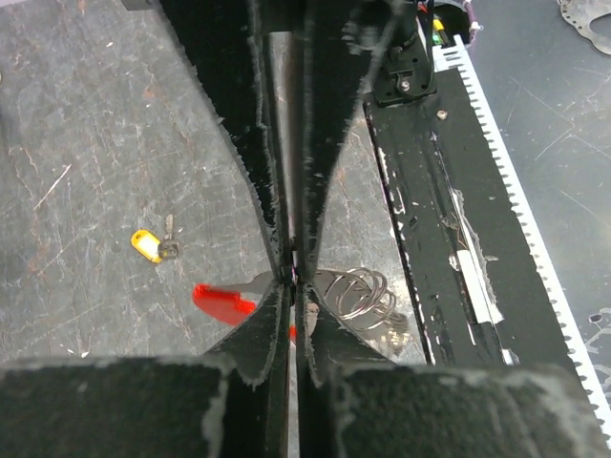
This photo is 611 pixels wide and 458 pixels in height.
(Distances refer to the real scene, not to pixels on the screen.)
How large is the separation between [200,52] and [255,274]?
0.354m

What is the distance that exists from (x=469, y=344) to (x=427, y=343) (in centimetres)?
3.6

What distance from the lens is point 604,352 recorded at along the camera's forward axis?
13.58 inches

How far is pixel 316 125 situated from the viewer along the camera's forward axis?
0.292ft

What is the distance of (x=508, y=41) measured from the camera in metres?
0.484

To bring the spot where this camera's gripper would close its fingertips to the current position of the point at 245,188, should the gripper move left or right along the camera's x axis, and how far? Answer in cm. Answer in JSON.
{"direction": "left", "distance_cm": 6.2}

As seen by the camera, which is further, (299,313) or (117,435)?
(299,313)

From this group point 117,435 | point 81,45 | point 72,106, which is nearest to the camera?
point 117,435

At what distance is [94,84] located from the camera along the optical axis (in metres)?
0.558

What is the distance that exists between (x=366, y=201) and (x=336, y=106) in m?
0.350

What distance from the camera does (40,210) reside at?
488mm

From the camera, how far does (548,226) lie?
0.393 m

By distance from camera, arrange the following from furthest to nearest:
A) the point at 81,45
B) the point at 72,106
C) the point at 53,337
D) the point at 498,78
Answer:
the point at 81,45, the point at 72,106, the point at 498,78, the point at 53,337

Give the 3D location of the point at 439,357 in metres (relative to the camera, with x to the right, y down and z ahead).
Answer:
(0.118, 0.113, 0.364)

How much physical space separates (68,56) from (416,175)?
1.715 ft

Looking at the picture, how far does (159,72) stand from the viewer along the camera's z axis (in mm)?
548

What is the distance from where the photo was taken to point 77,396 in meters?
0.031

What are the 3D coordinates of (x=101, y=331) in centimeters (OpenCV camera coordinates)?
(-21.0, 10.6, 41.8)

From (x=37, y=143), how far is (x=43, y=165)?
4.0cm

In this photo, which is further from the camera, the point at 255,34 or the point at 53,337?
the point at 53,337

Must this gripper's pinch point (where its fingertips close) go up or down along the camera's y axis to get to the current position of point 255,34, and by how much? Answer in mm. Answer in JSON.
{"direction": "up", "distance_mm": 54}

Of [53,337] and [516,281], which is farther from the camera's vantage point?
[53,337]

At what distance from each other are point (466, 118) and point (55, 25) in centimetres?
61.4

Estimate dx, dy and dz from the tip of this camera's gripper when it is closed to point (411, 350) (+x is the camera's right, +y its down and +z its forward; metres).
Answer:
(0.100, 0.090, 0.221)

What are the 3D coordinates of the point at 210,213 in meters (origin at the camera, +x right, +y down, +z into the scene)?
(-0.105, -0.017, 0.453)

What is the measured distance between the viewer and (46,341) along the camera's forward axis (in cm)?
42.2

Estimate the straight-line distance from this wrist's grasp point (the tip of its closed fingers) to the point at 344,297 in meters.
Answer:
0.226
